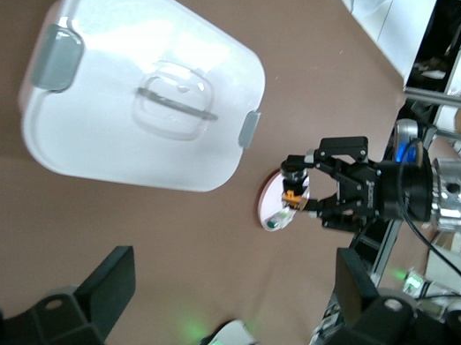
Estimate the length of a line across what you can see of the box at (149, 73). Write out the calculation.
Actual span ≈ 23.6 cm
Opposite edges: (112, 181), (175, 0)
Apparent span = √((175 - 112)² + (181 - 0)²) = 192 px
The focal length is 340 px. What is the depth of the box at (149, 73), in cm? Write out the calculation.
Distance from the camera = focal length × actual span / apparent span = 340 × 23.6 / 192 = 41.8 cm
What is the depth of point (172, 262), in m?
0.738
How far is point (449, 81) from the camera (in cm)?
198.2
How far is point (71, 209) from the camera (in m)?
0.548
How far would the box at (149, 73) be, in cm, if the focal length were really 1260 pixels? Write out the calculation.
Distance from the camera = focal length × actual span / apparent span = 1260 × 23.6 / 192 = 154.9 cm
